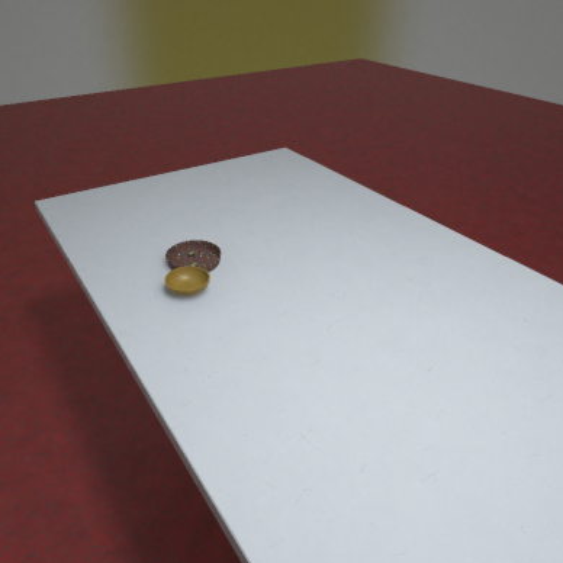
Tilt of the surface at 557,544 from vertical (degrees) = 90
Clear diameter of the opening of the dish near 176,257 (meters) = 0.116
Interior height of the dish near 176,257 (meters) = 0.020
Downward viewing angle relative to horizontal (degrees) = 33
